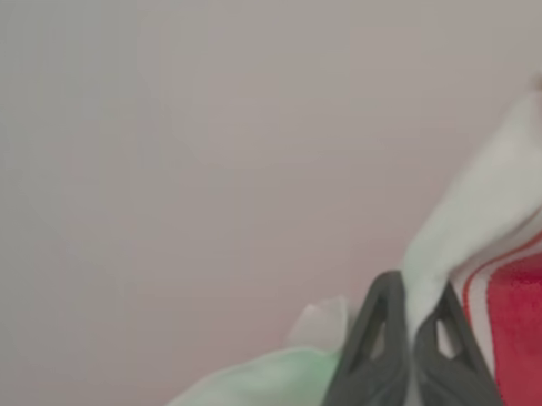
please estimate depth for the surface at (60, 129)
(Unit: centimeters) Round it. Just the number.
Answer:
24
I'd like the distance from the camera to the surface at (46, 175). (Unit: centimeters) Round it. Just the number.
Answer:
25
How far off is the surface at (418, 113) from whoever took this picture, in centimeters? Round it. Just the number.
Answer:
27
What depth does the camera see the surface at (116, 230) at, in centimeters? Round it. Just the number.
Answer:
27
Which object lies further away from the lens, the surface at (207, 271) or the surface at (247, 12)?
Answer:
surface at (207, 271)
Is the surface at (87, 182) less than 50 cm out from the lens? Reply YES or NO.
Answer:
YES
